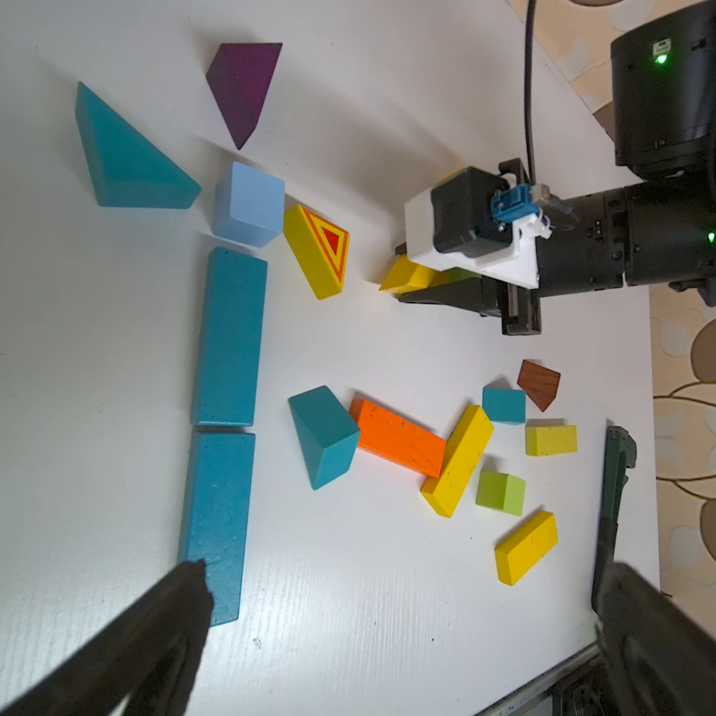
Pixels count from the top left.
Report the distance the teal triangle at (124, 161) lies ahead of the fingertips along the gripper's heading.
5.2 in more.
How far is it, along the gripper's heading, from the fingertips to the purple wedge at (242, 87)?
The purple wedge at (242, 87) is 7.7 in ahead.
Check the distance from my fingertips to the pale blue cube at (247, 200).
Something like 7.6 in.
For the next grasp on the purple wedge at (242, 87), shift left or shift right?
Left!
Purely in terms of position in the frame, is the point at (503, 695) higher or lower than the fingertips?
The point at (503, 695) is lower in the frame.
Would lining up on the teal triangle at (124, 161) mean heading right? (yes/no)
no
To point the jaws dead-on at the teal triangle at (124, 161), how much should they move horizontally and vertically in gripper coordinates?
Shift 4.9 in left and 3.2 in up.
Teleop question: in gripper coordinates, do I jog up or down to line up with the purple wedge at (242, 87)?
Shift up.
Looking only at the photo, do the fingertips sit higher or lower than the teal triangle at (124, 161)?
In the photo, the fingertips appear lower than the teal triangle at (124, 161).
